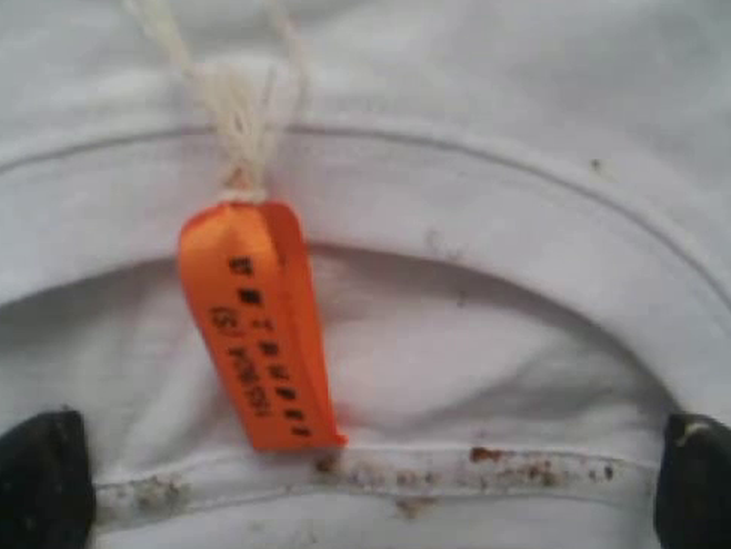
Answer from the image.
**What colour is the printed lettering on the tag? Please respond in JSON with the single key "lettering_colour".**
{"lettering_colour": "black"}

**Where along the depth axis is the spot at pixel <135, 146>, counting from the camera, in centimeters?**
10.7

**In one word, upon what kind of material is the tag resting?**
Fabric

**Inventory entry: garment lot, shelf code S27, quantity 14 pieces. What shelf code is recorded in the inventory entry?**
The recorded shelf code is S27.

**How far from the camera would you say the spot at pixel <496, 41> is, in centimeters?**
10.8

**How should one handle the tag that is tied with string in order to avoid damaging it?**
Grasp the tag gently by its body and avoid pulling on the frayed string.

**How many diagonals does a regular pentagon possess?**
A regular pentagon possesses five diagonals.

